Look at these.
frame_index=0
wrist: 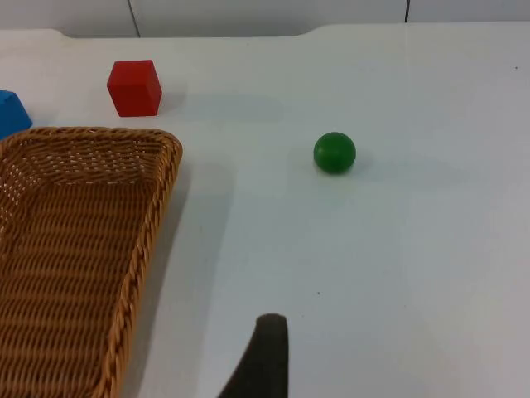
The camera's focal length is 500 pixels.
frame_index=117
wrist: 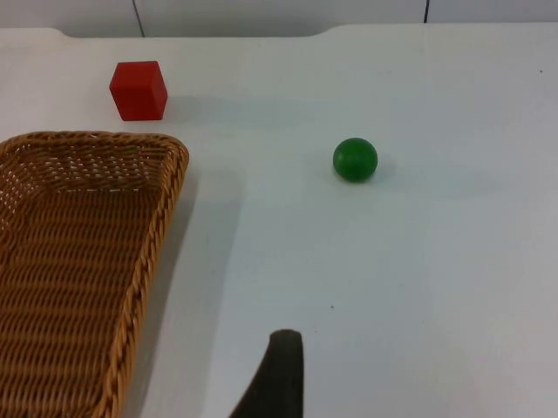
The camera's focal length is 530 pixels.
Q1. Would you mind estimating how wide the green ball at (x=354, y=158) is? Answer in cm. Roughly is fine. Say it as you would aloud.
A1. Four centimetres.

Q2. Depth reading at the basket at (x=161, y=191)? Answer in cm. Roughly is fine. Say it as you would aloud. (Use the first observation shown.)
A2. Forty-six centimetres.

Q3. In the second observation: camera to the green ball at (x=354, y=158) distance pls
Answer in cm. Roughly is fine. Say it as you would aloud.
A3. Fifty-one centimetres.

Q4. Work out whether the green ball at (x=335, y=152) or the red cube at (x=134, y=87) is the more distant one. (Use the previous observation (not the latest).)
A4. The red cube.

